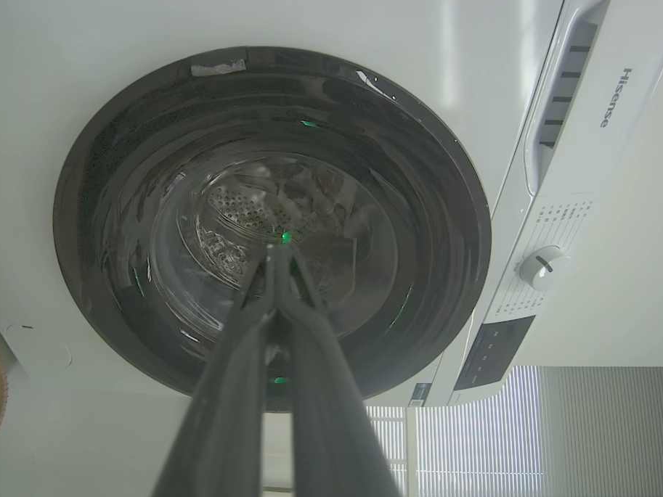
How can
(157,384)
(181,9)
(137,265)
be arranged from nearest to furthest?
(181,9) → (137,265) → (157,384)

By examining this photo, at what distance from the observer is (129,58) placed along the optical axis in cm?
30.7

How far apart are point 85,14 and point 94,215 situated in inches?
7.72

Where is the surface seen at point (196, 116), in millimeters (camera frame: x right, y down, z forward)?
(-125, -123, 312)

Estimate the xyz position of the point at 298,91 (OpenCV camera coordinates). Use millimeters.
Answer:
(-29, -141, 311)

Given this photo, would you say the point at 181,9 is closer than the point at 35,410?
Yes

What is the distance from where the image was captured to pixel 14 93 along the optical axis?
1.038 ft

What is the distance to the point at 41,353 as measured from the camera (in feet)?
1.709

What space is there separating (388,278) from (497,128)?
0.209 m

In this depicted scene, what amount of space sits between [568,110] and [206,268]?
47.5cm

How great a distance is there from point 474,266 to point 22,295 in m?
0.617

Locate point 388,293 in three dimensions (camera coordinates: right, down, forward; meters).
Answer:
(0.072, 0.058, 0.471)

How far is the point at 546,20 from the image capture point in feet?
1.122

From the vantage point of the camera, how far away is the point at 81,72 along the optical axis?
310 millimetres

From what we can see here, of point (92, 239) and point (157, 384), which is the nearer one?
point (92, 239)

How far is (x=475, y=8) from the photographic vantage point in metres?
0.318

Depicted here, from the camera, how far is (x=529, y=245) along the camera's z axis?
1.660 feet

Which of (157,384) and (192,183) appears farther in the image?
(157,384)

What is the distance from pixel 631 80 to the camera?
39.2 centimetres

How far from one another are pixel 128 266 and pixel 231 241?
0.135 m

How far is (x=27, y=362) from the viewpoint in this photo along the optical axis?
0.534 m

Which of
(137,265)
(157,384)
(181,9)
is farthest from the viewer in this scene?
(157,384)

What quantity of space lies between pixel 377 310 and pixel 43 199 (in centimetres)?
44.2
